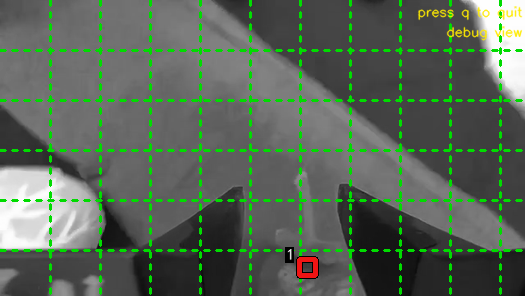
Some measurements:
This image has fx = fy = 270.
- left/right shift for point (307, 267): right by 9 millimetres
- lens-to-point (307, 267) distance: 120 millimetres
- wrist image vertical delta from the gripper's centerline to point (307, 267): down by 35 millimetres
